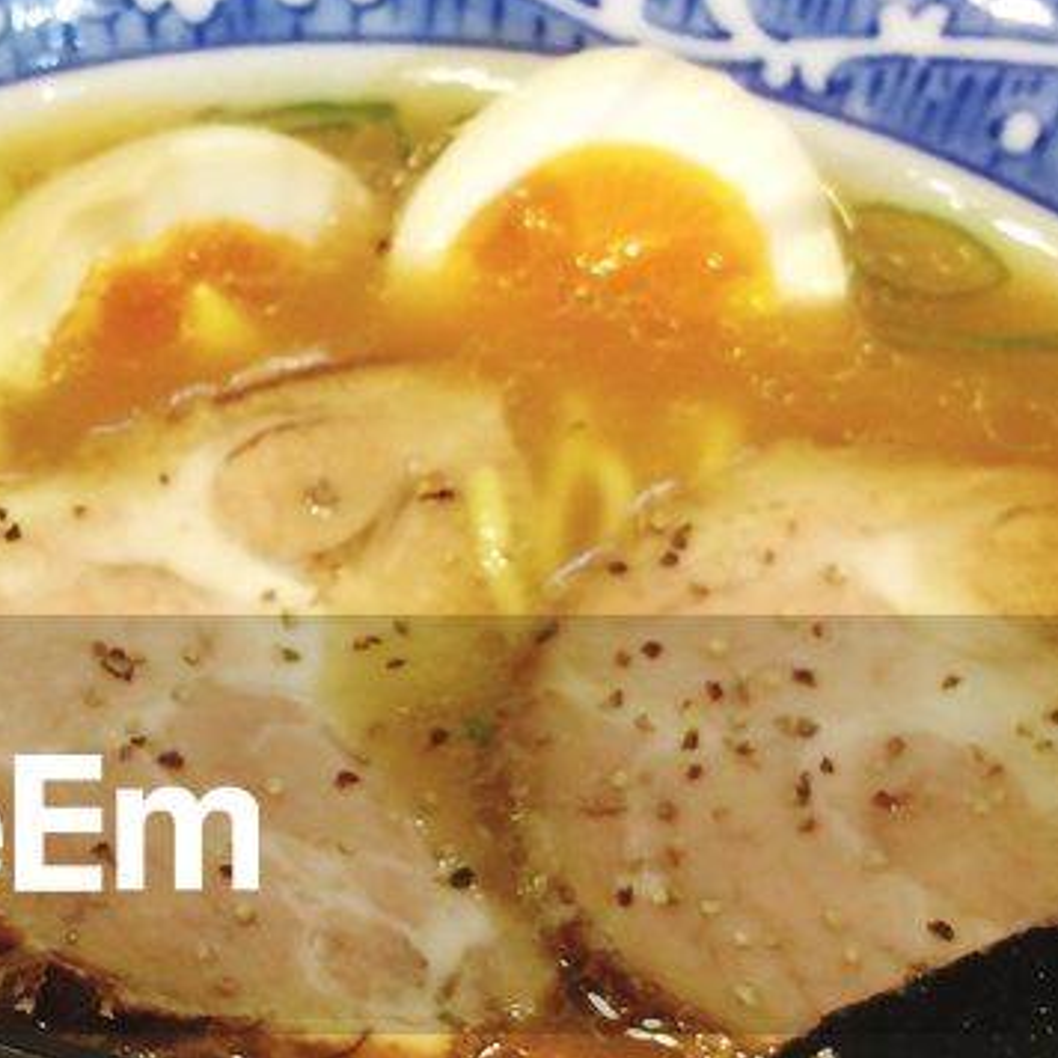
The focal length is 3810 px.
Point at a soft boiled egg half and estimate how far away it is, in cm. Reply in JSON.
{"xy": [634, 179], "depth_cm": 35.4}
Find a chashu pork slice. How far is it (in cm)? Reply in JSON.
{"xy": [842, 738], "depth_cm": 32.8}
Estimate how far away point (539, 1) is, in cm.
36.3
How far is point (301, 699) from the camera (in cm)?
33.7
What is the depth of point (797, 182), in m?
0.353
